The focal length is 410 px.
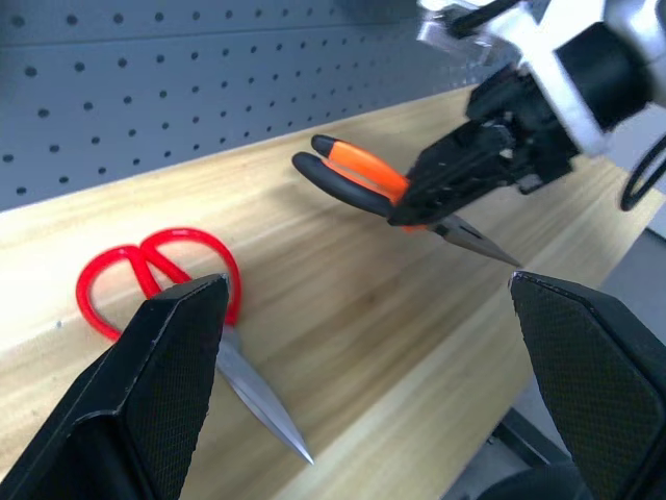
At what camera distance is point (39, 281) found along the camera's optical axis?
231 millimetres

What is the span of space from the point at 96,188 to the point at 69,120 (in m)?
0.054

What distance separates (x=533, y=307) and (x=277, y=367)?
0.541 feet

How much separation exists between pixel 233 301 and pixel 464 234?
0.161 m

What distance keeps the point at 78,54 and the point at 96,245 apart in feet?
0.367

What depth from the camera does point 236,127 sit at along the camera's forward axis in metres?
0.348

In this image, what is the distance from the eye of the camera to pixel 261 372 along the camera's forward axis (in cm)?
22.5

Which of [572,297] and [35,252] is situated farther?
[35,252]

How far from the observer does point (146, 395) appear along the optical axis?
0.063 m

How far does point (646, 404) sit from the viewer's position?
0.193 feet

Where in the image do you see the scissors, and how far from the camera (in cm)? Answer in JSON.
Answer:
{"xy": [142, 267], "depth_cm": 24.5}

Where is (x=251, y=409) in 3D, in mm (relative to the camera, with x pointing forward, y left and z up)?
(208, 38, -82)

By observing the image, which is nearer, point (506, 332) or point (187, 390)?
point (187, 390)

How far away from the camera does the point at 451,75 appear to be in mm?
540

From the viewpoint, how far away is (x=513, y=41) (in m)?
0.175

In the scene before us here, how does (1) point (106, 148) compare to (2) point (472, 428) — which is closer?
(2) point (472, 428)

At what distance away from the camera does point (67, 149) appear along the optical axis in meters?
0.263

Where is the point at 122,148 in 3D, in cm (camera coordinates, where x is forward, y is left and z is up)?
(28.8, 14.4, 7.1)
